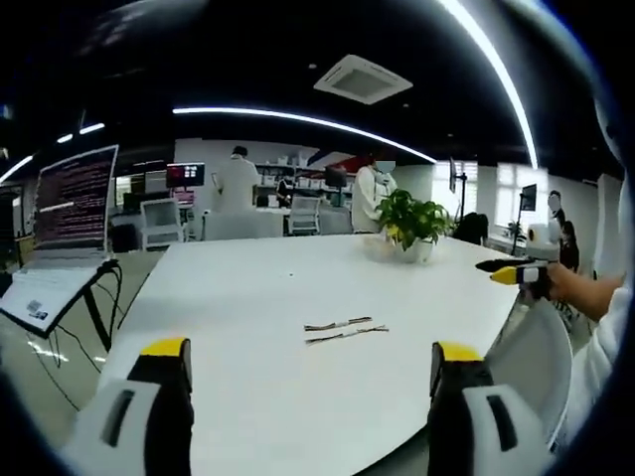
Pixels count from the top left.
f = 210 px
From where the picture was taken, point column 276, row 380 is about 26.2 cm away.
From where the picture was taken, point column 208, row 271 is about 65.8 cm away.
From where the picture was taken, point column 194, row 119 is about 396.3 cm away.
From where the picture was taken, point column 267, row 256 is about 89.1 cm away.
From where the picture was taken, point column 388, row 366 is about 29.9 cm away.
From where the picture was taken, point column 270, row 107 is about 363.8 cm away.
